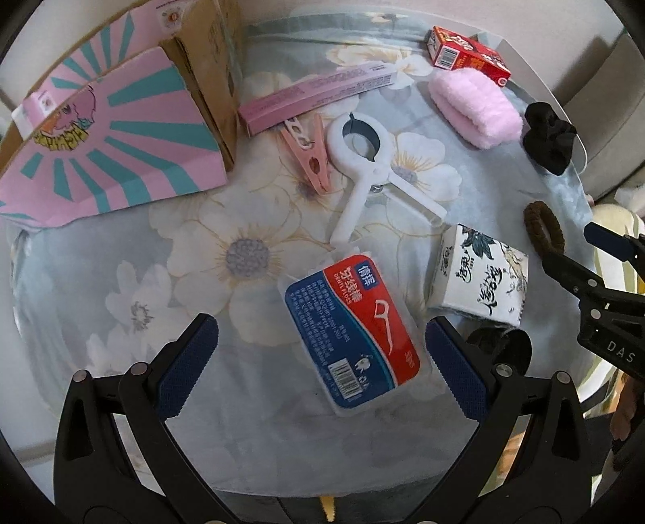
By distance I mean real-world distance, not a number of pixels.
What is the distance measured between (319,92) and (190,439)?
27.0cm

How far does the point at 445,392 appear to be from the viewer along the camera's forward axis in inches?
4.97

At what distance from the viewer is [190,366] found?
0.08m

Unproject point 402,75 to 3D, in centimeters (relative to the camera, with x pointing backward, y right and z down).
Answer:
(-17.9, 7.8, -18.2)

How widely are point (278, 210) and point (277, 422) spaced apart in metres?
0.13

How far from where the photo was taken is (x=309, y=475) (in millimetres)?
116

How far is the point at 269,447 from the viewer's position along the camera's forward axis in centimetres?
12.1

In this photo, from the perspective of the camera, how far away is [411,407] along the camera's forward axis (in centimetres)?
12.5

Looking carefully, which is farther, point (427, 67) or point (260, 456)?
point (427, 67)

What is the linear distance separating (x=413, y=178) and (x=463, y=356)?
124mm

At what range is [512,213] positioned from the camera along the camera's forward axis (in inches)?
6.02

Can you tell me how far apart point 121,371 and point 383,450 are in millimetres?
196

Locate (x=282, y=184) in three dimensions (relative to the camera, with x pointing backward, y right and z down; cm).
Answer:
(-15.8, -2.6, -5.2)

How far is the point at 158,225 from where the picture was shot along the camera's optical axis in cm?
15.5

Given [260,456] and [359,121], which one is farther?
[359,121]

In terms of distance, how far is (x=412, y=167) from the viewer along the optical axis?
0.16 metres

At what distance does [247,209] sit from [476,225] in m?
0.16

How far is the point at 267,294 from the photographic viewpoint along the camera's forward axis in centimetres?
14.3

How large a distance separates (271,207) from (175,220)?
0.244 ft

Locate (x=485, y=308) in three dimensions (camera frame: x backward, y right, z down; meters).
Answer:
(-0.125, 0.099, 0.028)
